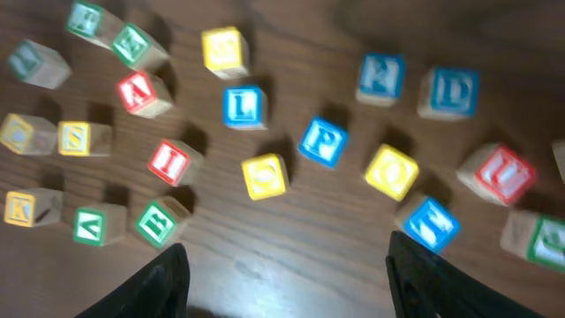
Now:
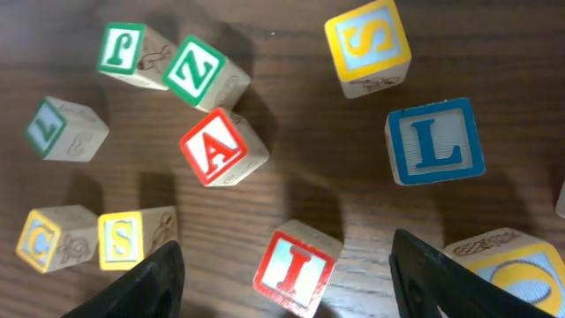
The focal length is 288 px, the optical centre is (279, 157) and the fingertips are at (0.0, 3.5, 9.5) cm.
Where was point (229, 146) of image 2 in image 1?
[146, 93]
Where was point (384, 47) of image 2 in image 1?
[229, 55]
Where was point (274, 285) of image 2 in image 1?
[159, 168]
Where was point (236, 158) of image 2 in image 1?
[150, 101]
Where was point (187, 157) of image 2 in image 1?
[120, 95]
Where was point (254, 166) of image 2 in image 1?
[164, 108]
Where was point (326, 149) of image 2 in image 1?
[204, 105]
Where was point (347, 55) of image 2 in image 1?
[211, 56]
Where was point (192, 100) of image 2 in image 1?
[129, 63]
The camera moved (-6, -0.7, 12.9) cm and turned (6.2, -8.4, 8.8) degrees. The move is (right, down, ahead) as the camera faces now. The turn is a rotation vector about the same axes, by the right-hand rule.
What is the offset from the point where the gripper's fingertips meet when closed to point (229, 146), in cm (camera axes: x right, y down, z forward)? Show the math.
In image 1: (146, 93)
Lens distortion: small, but the parallax is too slight for a reliable depth
Depth ≈ 13.8 cm
Right of the camera = (x - centre x) × depth / focal length = (229 - 279) × 13.8 / 288 = -2.4 cm
Down from the camera = (y - centre y) × depth / focal length = (146 - 157) × 13.8 / 288 = -0.5 cm
From the fingertips = (right, down, depth) - fingertips = (-2.4, -0.5, 13.8) - (0.0, 3.5, 9.5) = (-2.4, -4.0, 4.3) cm
Would closing now pinch that exact spot? no
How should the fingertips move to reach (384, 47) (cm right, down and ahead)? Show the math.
In image 1: (229, 55)
Lens distortion: small
With the camera's turn undone = (229, 55) rotated by (-6.2, 8.4, -8.8) degrees = (261, 95)
Disparity in x = 261 - 384 = -123 px
Pixels from centre = 261 - 279 = -18 px
Depth = (focal length × move right - pixels from centre × move ahead) / disparity = (288 × (-6) - (-18) × 12.9) / (-123) = (-1728 - (-232.2)) / (-123) = -1495.8 / (-123) = 12.2 cm
Right of the camera = (x - centre x) × depth / focal length = (384 - 279) × 12.2 / 288 = 4.4 cm
Down from the camera = (y - centre y) × depth / focal length = (47 - 157) × 12.2 / 288 = -4.7 cm
From the fingertips = (right, down, depth) - fingertips = (4.4, -4.7, 12.2) - (0.0, 3.5, 9.5) = (4.4, -8.2, 2.7) cm
Would closing now pinch that exact spot? no
